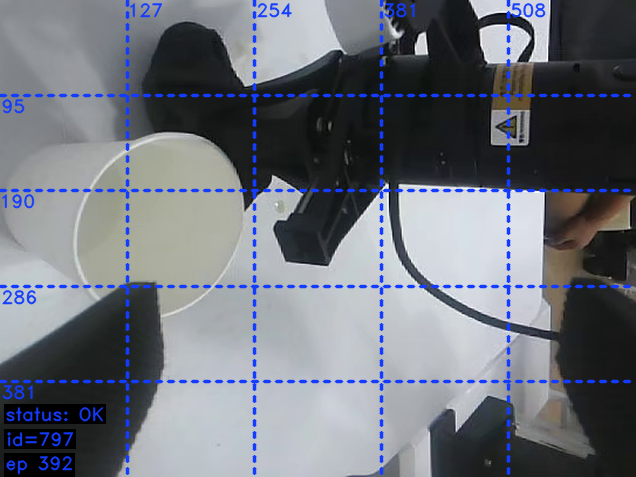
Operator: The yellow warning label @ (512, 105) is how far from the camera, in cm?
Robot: 21.8
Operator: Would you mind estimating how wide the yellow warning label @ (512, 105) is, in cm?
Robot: 1.4
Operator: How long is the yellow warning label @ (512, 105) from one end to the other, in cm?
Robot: 3.2
